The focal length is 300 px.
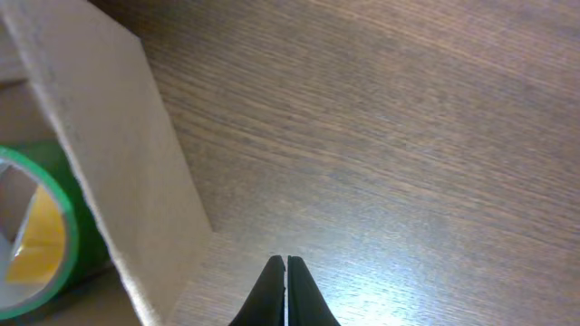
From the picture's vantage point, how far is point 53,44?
0.319ft

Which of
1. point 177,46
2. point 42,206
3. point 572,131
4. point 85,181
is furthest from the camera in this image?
point 572,131

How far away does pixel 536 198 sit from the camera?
0.211m

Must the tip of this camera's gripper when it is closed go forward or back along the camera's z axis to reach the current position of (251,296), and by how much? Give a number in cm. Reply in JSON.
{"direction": "back", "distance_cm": 2.8}

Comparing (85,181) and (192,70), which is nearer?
(85,181)

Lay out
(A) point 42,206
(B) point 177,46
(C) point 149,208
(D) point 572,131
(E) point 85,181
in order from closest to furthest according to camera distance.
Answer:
(E) point 85,181 → (C) point 149,208 → (A) point 42,206 → (B) point 177,46 → (D) point 572,131

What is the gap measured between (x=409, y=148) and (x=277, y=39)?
0.114 metres

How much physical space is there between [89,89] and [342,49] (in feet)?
0.479

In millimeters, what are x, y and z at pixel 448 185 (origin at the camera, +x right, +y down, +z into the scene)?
(113, 16, 206)

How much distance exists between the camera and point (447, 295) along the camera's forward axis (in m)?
0.215

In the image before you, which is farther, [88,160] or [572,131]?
[572,131]

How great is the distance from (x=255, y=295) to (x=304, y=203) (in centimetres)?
13.6

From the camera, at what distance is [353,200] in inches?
7.97

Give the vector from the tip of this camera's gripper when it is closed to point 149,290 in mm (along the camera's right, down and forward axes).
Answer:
(-49, 11, 9)

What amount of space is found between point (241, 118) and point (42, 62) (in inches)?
4.45

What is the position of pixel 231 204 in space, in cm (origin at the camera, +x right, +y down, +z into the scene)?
(-3.8, 2.8, 19.8)

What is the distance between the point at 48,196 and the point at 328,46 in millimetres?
181

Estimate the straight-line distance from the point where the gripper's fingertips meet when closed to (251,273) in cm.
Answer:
11.9

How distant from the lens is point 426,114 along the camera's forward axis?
20.0cm

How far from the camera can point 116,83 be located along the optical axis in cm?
13.4

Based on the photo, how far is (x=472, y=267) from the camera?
0.701 ft

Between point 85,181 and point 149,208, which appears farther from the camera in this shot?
point 149,208

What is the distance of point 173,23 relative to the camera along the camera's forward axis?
184 mm

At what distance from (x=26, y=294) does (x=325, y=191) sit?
174mm

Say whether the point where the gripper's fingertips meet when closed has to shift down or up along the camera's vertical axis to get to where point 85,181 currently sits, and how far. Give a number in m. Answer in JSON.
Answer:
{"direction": "up", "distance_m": 0.029}

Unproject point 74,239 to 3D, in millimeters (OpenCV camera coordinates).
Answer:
(-105, 38, 143)

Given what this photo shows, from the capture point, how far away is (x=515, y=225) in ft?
0.696
